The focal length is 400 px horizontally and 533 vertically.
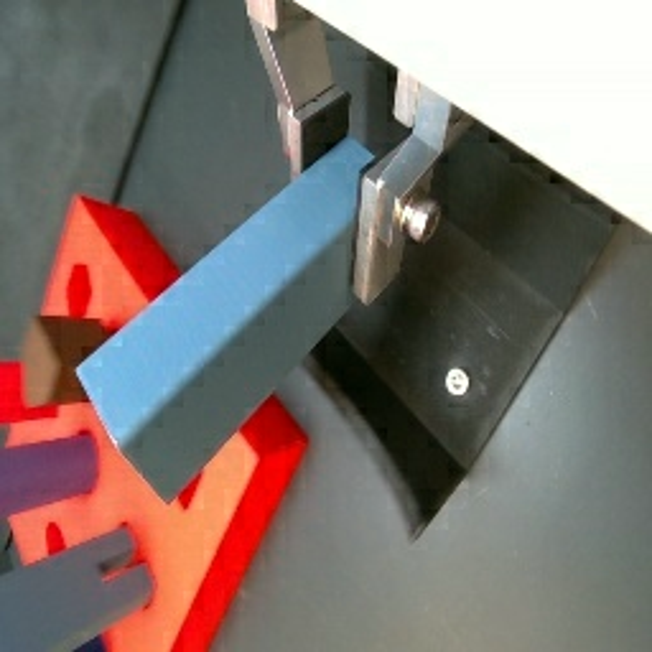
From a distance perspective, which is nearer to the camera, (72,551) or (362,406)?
(362,406)

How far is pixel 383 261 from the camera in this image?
14.5 centimetres

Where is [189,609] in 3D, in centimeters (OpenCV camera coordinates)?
(-7.5, 12.3, 23.1)

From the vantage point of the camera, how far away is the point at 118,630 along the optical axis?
26.4 centimetres

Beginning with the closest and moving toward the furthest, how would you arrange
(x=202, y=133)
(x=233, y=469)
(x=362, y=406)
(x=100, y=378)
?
1. (x=100, y=378)
2. (x=362, y=406)
3. (x=233, y=469)
4. (x=202, y=133)

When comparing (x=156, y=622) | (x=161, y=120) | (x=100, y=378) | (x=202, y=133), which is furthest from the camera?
(x=161, y=120)

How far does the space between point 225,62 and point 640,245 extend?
273 mm

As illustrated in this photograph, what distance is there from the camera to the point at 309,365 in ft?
0.60

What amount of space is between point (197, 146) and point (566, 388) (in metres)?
0.28

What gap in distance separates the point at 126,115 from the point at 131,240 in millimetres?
91

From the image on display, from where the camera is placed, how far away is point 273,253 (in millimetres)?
130

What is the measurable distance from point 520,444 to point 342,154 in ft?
0.43

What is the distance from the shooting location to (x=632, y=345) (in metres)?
0.17

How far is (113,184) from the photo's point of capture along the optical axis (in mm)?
351

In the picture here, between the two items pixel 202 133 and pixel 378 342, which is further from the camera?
pixel 202 133

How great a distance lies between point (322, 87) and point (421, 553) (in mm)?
177

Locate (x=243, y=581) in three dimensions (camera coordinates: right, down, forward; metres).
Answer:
(-0.052, 0.131, 0.274)

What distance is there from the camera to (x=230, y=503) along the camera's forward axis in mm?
215

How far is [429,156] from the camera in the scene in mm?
121

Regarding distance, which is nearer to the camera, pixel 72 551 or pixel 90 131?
pixel 72 551

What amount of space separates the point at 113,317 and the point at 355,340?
0.17m

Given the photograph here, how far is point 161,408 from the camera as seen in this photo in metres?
0.11

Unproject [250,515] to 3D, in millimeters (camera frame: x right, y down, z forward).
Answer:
(-40, 83, 234)
